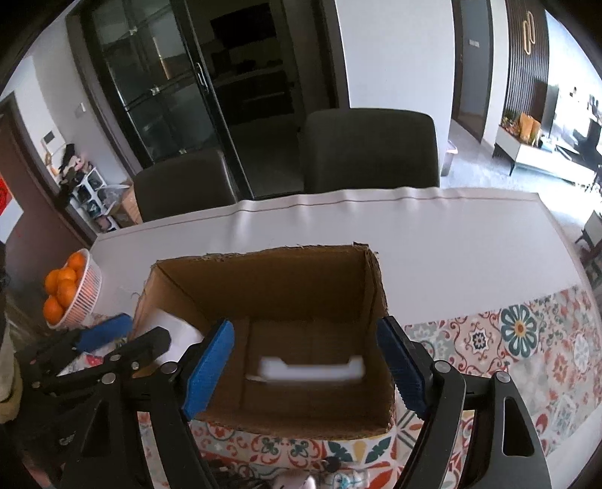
line length the surface at (148, 235) to the surface at (273, 129):
254.4 centimeters
camera range to the surface at (327, 239):
40.3 centimeters
more distant: the surface at (434, 84) or the surface at (166, 109):
The surface at (166, 109)
distance from the surface at (327, 239) to the surface at (434, 84):
116.0 centimeters
